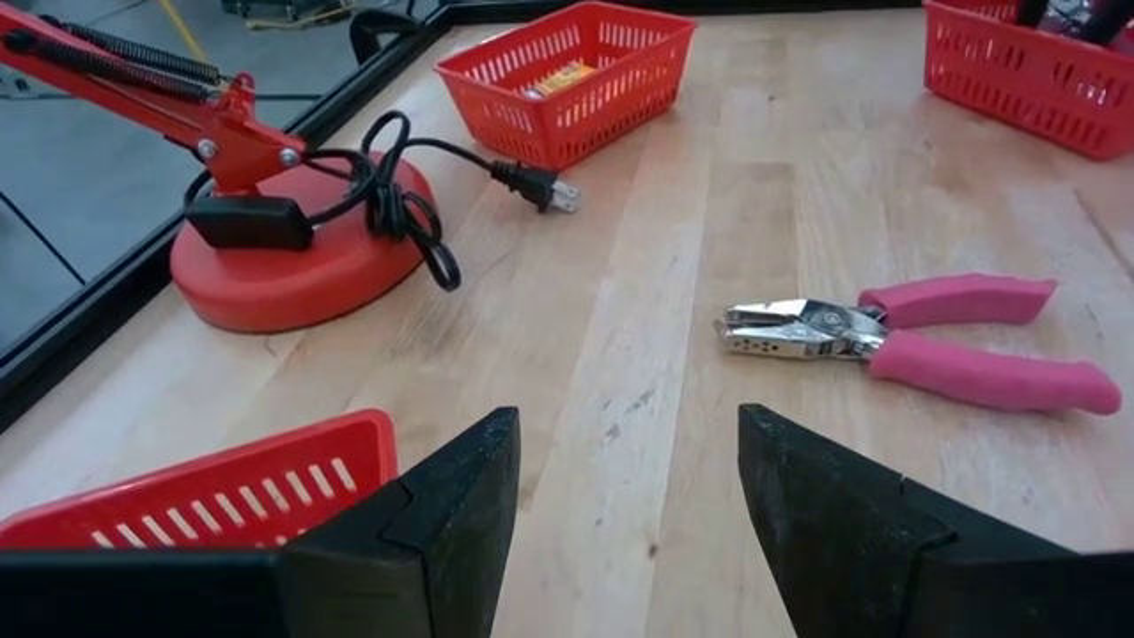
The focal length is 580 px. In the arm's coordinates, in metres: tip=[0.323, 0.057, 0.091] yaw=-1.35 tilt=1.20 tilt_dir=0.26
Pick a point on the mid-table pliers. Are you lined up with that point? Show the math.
Mid-table pliers: at (939, 365)
Spot straight below the gripper: (639, 636)
Error right in the image ~ 0.122 m
Error up in the image ~ 0.083 m
Image right, in the arm's axes = (cos(yaw), sin(yaw)) = (cos(-1.35), sin(-1.35)) = (0.219, -0.976)
Image up, in the arm's axes = (-sin(yaw), cos(yaw)) = (0.976, 0.219)
Move = error right * image right + error up * image up = 0.122 * (0.219, -0.976) + 0.083 * (0.976, 0.219) = (0.108, -0.101) m
New position = tip + move = (0.323, 0.057) + (0.108, -0.101) = (0.431, -0.044) m
Distance to move = sqrt(0.108**2 + (-0.101)**2) = 0.148 m
Lined up (within 0.02 m)? 0.148 >= 0.02, so no
